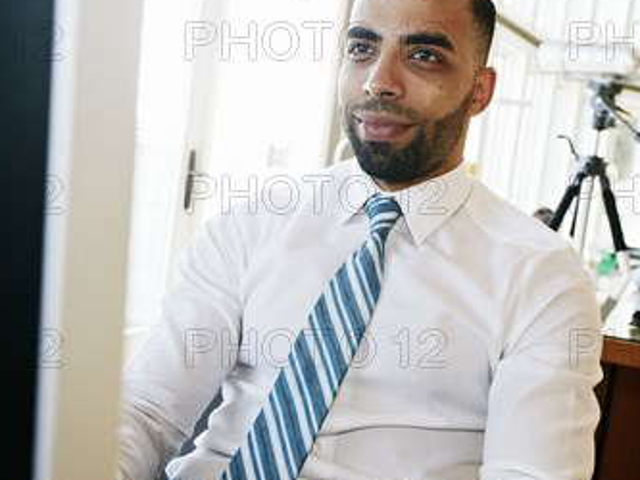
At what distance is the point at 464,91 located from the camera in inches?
57.0

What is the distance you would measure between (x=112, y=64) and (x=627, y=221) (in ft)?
26.7

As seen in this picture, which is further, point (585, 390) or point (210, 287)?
point (210, 287)

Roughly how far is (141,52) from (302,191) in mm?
1093

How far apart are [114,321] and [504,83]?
18.5ft

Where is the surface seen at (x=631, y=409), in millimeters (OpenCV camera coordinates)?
(618, 338, 1889)

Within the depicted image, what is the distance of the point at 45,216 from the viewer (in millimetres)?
320

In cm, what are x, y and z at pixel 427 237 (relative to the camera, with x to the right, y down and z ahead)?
(15, 0, 130)

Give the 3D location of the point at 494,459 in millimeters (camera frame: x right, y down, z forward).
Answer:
(202, 254, 1107)

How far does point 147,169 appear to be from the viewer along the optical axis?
303cm

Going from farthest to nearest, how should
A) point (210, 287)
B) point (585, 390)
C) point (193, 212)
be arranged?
point (193, 212)
point (210, 287)
point (585, 390)

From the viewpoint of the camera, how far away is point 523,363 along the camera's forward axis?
116cm

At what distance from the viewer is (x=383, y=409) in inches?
48.1

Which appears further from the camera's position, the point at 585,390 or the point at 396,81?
the point at 396,81

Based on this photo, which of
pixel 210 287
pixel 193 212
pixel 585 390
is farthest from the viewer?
pixel 193 212

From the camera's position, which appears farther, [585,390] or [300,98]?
[300,98]

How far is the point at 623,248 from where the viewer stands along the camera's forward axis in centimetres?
314

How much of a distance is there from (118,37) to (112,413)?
13cm

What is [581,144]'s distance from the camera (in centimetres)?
754

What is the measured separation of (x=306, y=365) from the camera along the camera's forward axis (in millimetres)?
1191

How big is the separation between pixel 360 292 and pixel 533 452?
0.30m

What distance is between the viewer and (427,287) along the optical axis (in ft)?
4.13

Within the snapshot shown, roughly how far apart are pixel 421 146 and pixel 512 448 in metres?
0.48
